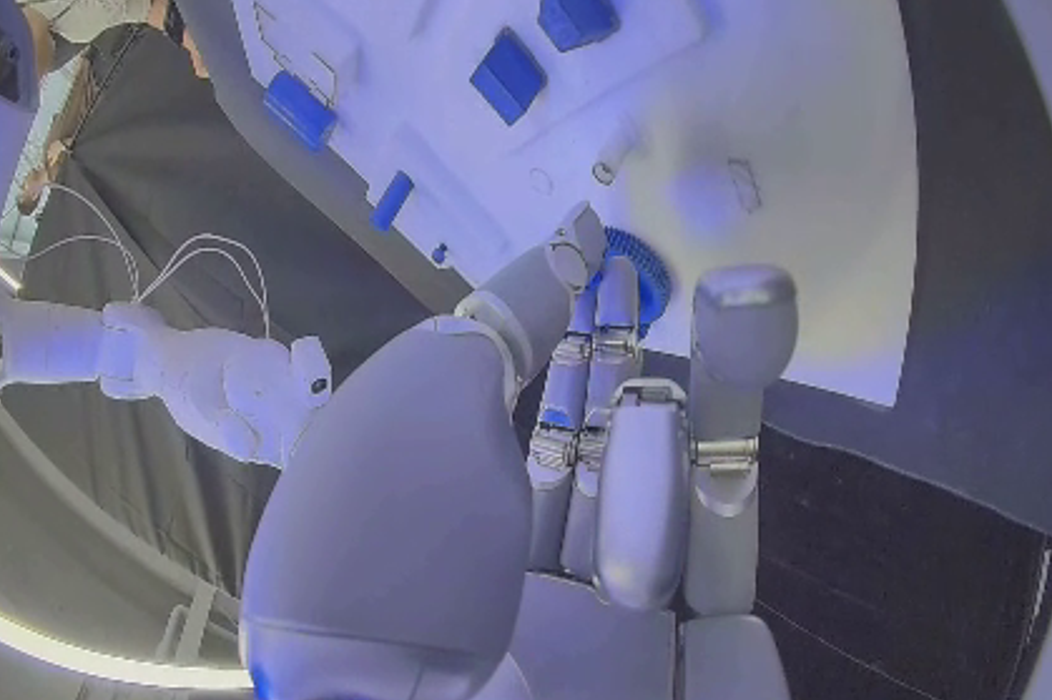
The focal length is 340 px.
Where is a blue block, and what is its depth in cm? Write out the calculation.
Location: (508, 76)
Opposite edges: (488, 56), (531, 99)
Size in the image = sqrt((531 - 488)^2 + (99 - 56)^2) = 61 px
True size: about 1.9 cm
Distance from the camera = focal length * true size / size in the image = 340 * 1.9 / 61 = 10.6 cm
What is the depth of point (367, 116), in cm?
22.0
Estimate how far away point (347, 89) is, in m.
0.197
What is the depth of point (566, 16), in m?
0.070
